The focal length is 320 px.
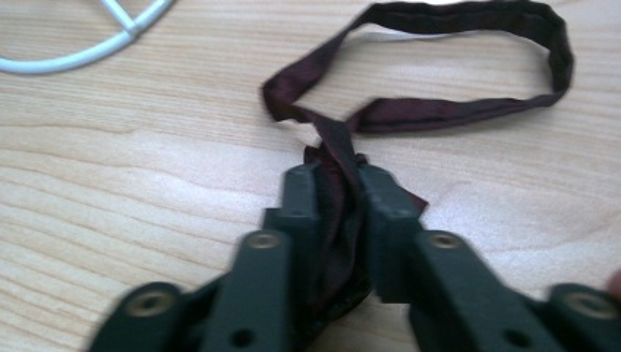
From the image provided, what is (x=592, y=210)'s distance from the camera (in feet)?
0.354

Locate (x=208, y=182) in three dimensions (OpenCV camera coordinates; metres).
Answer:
(-0.040, 0.003, 0.126)

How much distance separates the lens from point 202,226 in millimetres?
120

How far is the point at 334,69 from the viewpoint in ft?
0.452

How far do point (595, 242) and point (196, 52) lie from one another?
0.174 metres

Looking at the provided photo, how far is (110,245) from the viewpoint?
12.1 cm

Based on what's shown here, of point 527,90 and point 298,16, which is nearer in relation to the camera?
point 527,90

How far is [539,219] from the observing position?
4.28 inches

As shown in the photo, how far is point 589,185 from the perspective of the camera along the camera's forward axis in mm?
111

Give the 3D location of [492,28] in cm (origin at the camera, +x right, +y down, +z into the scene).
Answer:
(7.9, -6.3, 13.6)

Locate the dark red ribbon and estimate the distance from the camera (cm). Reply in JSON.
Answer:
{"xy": [447, 110], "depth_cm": 12.0}

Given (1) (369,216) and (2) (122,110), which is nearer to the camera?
(1) (369,216)

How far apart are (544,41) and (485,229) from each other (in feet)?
0.277

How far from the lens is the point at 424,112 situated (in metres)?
0.117

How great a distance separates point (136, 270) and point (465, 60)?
0.505ft

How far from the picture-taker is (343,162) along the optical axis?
0.094m

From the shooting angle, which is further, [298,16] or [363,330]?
[298,16]

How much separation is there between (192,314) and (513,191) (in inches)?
4.34
